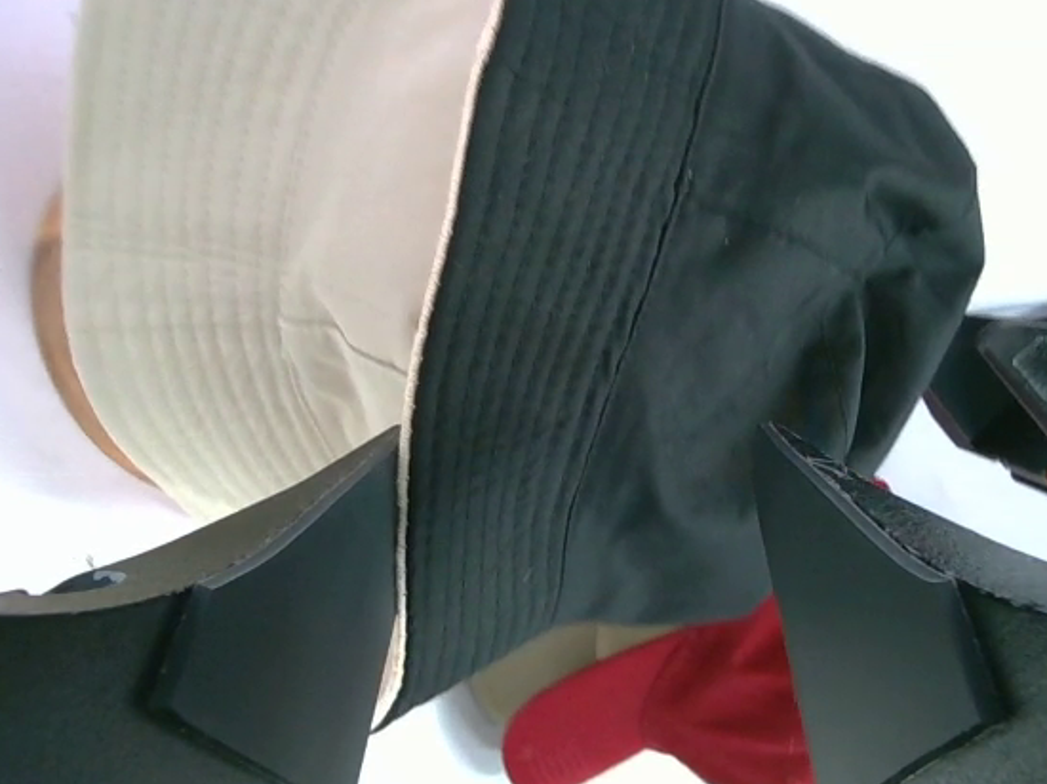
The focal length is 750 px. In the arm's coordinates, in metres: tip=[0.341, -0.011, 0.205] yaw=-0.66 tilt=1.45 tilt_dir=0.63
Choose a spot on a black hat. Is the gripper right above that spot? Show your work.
Black hat: at (741, 269)
Going straight down, the gripper lands at: (10, 511)
Gap right in the image ≈ 0.035 m
Gap up in the image ≈ 0.051 m
Image right, in the arm's axes = (cos(yaw), sin(yaw)) = (cos(-0.66), sin(-0.66)) = (0.790, -0.613)
Image up, in the arm's axes = (-sin(yaw), cos(yaw)) = (0.613, 0.790)
Move = gap right × image right + gap up × image up = 0.035 × (0.790, -0.613) + 0.051 × (0.613, 0.790) = (0.059, 0.019) m
Goal = tip + move = (0.341, -0.011) + (0.059, 0.019) = (0.400, 0.008) m
Length of the move = √(0.059² + 0.019²) = 0.062 m
Lined up (within 0.02 m)? 0.062 ≥ 0.02, so no
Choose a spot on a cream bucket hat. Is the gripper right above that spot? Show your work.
Cream bucket hat: at (265, 174)
Going straight down, the gripper lands at: (10, 511)
Gap right in the image ≈ -0.009 m, after correcting for the viewing angle (in raw pixels, the point is right of the landing spot)
Gap up in the image ≈ 0.088 m
Image right, in the arm's axes = (cos(yaw), sin(yaw)) = (cos(-0.66), sin(-0.66)) = (0.790, -0.613)
Image up, in the arm's axes = (-sin(yaw), cos(yaw)) = (0.613, 0.790)
Move = gap right × image right + gap up × image up = -0.009 × (0.790, -0.613) + 0.088 × (0.613, 0.790) = (0.047, 0.075) m
Goal = tip + move = (0.341, -0.011) + (0.047, 0.075) = (0.388, 0.064) m
Length of the move = √(0.047² + 0.075²) = 0.089 m
Lined up (within 0.02 m)? 0.089 ≥ 0.02, so no
